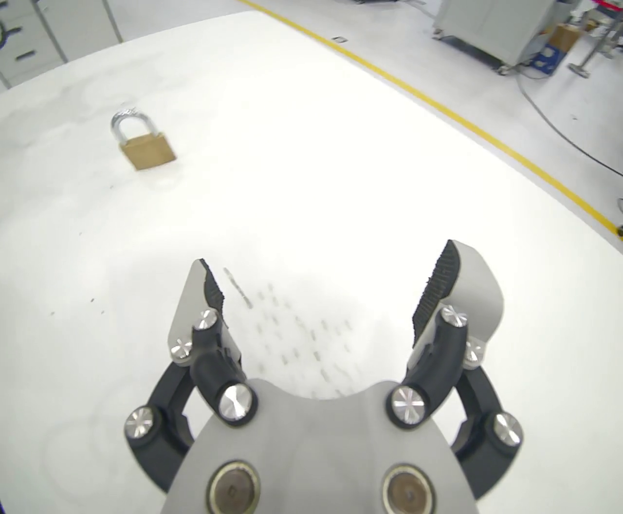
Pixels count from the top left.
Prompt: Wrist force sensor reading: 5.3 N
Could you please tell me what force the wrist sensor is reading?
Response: 5.3 N

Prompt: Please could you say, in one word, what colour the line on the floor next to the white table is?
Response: Yellow

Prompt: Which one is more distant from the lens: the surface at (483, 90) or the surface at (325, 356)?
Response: The more distant is the surface at (483, 90).

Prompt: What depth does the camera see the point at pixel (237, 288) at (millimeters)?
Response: Estimated at 191 millimeters.

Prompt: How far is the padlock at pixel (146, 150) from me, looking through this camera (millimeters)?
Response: Somewhere near 238 millimeters.

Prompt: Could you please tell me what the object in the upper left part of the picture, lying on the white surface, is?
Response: It is a brass-coloured padlock with a silver shackle.

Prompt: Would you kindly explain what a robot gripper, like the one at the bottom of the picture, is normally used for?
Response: It is normally used for grasping and holding objects.

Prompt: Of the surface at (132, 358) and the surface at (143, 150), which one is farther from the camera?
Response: Farther: the surface at (143, 150)

